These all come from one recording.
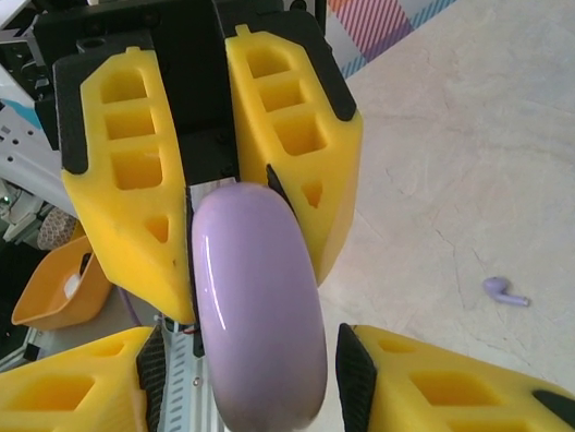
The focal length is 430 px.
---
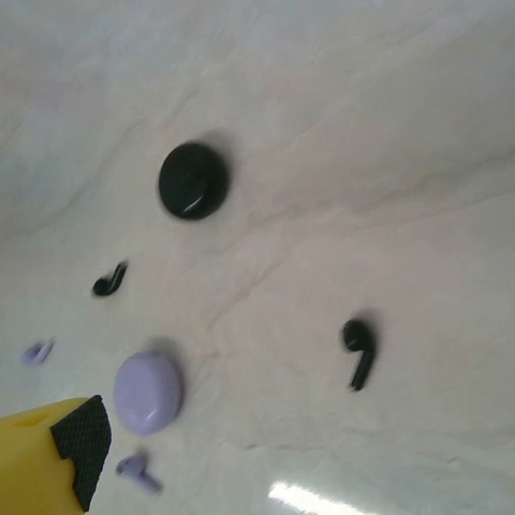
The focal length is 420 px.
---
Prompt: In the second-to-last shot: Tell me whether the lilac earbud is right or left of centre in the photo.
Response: right

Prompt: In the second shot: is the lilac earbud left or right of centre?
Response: left

